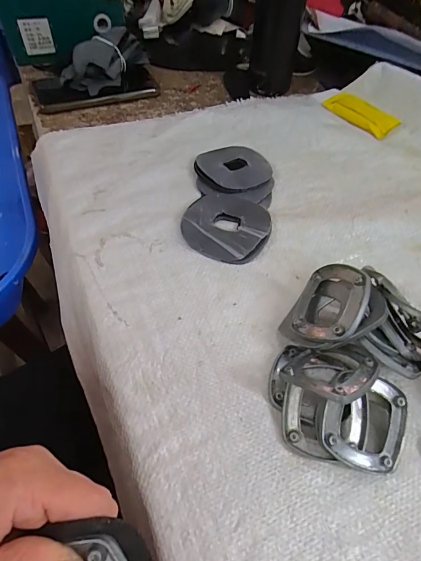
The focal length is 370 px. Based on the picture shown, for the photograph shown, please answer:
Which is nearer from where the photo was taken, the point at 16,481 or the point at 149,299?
the point at 16,481

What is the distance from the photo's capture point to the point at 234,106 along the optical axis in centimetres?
51.8

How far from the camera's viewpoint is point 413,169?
458mm

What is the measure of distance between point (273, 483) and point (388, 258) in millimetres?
237

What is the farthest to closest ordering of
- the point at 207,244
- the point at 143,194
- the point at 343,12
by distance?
the point at 343,12
the point at 143,194
the point at 207,244

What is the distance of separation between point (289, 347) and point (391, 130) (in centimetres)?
38.1

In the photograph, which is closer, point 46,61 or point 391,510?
point 391,510

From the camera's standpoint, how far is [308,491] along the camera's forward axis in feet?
0.79

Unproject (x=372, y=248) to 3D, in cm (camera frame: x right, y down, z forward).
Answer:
(16.1, -3.2, 36.7)

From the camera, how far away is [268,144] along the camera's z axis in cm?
47.9

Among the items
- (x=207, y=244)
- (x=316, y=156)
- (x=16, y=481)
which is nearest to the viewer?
(x=16, y=481)

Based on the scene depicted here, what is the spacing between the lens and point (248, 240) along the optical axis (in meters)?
0.35

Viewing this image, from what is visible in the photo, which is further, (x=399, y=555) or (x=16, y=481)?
(x=399, y=555)

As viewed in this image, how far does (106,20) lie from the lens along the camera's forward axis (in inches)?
22.16

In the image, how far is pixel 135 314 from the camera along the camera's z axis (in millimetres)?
308

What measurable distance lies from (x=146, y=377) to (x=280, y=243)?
182 millimetres

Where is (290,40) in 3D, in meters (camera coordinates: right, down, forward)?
(0.113, -0.340, 0.523)

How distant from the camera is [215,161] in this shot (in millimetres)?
433

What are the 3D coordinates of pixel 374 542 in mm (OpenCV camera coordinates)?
(100, 160, 225)

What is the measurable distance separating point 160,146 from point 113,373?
0.29m

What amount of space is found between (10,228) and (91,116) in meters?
0.30

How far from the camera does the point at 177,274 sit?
0.34 metres

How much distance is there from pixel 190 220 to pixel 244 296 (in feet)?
0.32
